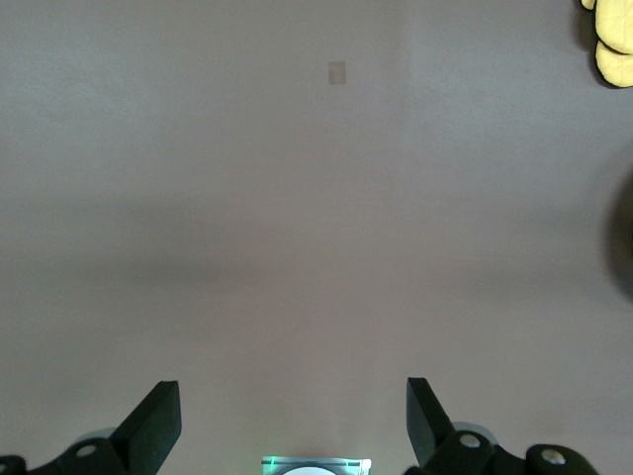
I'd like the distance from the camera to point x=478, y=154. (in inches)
About 21.6 in
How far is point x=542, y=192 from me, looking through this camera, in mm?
About 564 mm
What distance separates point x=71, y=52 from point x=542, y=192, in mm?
About 685 mm
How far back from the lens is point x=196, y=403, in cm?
About 64.4 cm
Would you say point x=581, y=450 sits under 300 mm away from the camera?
Nope
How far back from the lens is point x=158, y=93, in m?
About 0.518 m
